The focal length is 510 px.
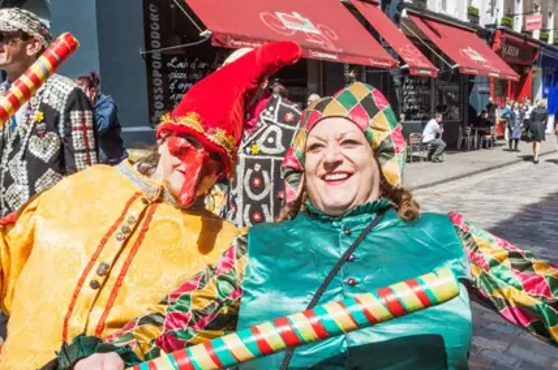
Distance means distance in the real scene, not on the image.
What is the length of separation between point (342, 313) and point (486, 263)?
59cm

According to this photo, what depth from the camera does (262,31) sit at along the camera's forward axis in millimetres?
9829

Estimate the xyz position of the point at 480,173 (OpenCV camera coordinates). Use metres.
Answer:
(5.20, -0.29, 12.99)

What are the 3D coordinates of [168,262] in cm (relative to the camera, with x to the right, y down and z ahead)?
(-36, 26, 172)

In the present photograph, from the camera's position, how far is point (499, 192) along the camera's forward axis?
33.4 feet

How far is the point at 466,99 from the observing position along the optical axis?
806 inches

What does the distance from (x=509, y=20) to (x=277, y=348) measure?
2346 cm

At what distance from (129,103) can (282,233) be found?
8.55m

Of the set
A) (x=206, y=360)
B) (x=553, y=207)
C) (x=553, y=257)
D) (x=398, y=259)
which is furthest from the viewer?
(x=553, y=207)

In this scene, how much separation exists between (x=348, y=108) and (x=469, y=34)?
19776mm

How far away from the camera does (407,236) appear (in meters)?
1.52

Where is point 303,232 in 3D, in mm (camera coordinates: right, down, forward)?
(76, 147, 1581)

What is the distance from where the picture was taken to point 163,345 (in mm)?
1395

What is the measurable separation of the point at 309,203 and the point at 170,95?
30.6 feet

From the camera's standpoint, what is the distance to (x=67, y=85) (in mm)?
2571

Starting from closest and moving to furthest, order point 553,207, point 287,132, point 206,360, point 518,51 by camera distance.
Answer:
point 206,360 < point 287,132 < point 553,207 < point 518,51

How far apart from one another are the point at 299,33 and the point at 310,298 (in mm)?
10004

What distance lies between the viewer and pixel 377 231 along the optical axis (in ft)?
5.05

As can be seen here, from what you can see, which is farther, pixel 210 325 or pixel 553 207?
pixel 553 207

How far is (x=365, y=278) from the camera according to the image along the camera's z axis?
1.41 m

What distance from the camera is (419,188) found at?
10.5m

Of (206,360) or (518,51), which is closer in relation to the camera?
(206,360)

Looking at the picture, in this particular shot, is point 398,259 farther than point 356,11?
No
